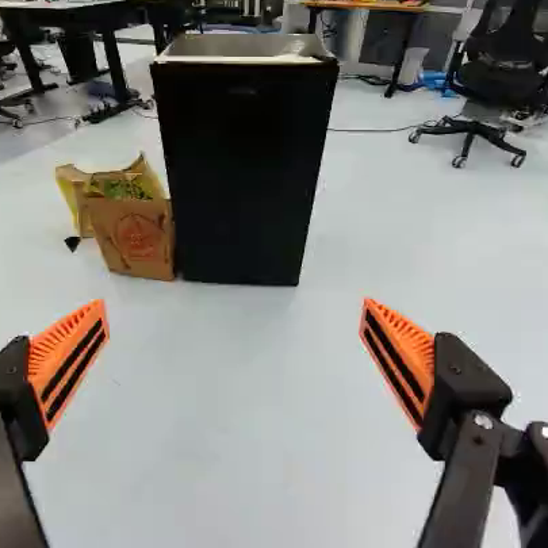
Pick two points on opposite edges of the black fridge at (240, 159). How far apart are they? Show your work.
Actual size ≈ 43.6 cm
Endpoints: (165, 159), (320, 159)
Size in the image = 320 - 165 = 155 px
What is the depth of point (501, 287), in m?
1.213
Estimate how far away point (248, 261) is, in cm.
117.0
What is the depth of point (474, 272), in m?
1.270
